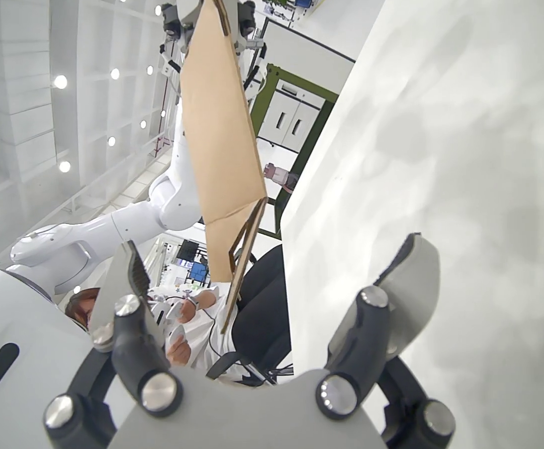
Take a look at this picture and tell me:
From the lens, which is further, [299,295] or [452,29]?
[299,295]

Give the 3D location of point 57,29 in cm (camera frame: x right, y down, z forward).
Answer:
(-351.6, -320.4, 335.0)

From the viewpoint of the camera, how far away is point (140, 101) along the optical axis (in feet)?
17.825

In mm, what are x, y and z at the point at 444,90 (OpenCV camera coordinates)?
(180, -140, 240)

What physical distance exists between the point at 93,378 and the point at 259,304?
759 millimetres

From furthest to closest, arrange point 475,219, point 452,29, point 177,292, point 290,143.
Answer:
1. point 290,143
2. point 177,292
3. point 452,29
4. point 475,219

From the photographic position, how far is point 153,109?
5913 mm

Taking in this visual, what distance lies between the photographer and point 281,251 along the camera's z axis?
0.827 m

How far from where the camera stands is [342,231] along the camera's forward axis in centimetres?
35.7

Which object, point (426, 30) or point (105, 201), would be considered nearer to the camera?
point (426, 30)

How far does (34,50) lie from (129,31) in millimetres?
1964

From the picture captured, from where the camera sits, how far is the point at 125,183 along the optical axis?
5872 mm

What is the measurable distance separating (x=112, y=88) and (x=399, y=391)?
6266 mm

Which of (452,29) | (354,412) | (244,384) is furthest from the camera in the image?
(244,384)

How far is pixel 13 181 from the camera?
3.403 m

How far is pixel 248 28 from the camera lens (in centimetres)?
21.5

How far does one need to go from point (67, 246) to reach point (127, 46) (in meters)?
6.049

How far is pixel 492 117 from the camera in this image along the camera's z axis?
183 millimetres

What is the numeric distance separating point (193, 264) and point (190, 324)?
4.760 meters

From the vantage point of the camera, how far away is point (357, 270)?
11.82 inches

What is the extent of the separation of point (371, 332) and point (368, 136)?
35.3cm

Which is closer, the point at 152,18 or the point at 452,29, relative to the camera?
the point at 452,29

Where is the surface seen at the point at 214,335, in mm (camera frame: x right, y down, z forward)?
(-222, 418, 884)
